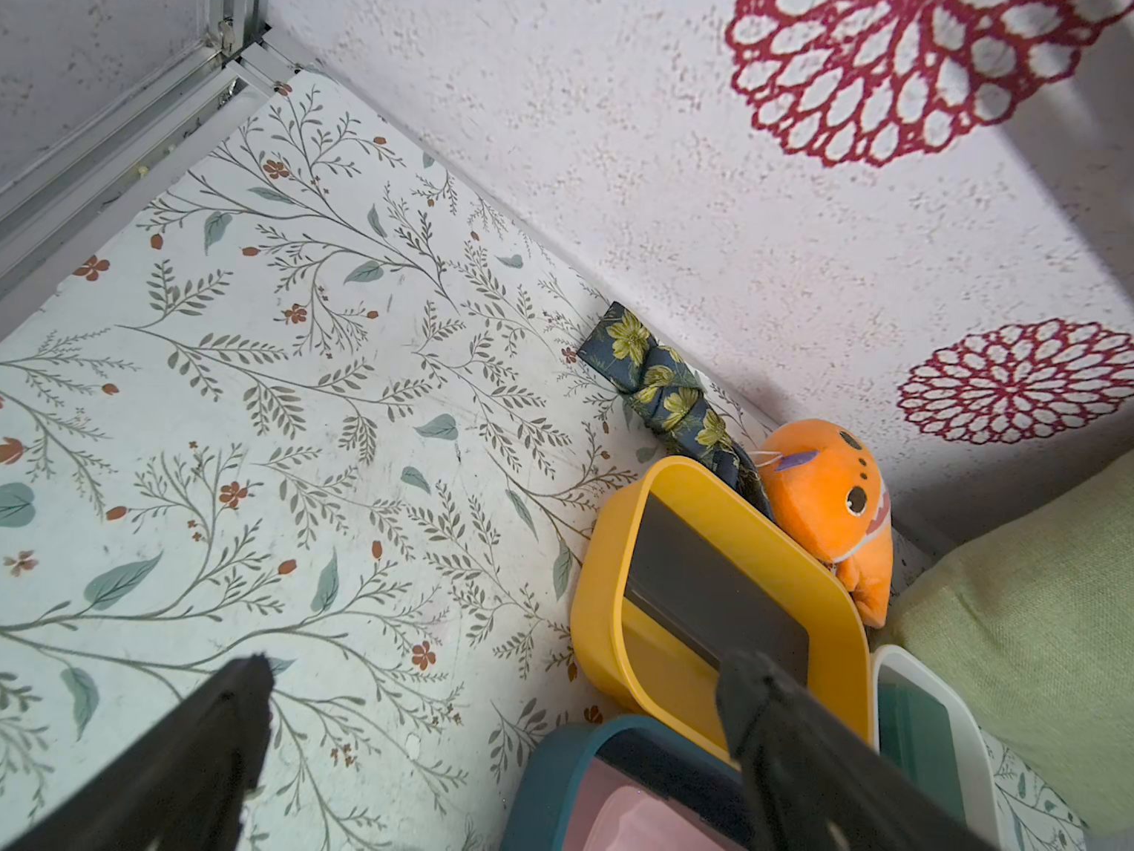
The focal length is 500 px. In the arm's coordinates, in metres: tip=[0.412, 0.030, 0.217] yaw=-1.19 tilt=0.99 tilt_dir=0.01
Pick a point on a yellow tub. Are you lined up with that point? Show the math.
Yellow tub: pixel (602, 599)
Spot straight below the gripper: (318, 657)
Gap right in the image ≈ 0.152 m
Gap up in the image ≈ 0.029 m
Image right, in the arm's axes = (cos(yaw), sin(yaw)) = (cos(-1.19), sin(-1.19)) = (0.372, -0.928)
Image up, in the arm's axes = (-sin(yaw), cos(yaw)) = (0.928, 0.372)
Move = gap right * image right + gap up * image up = 0.152 * (0.372, -0.928) + 0.029 * (0.928, 0.372) = (0.083, -0.130) m
New position = tip + move = (0.412, 0.030) + (0.083, -0.130) = (0.495, -0.100) m
Length of the move = sqrt(0.083^2 + (-0.130)^2) = 0.154 m
Lined up (within 0.02 m)? 0.154 >= 0.02, so no
